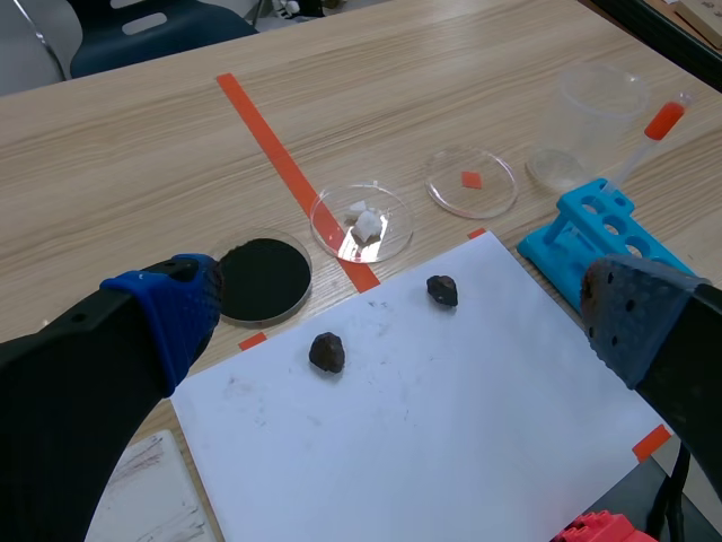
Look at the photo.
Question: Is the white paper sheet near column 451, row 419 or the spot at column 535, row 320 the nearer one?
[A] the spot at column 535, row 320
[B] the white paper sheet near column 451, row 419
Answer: B

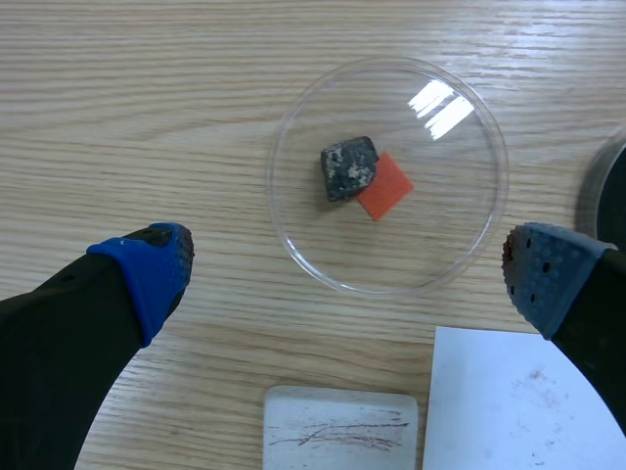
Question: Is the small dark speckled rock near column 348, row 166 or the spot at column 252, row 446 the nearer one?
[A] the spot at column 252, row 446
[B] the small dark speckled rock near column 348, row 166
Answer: B

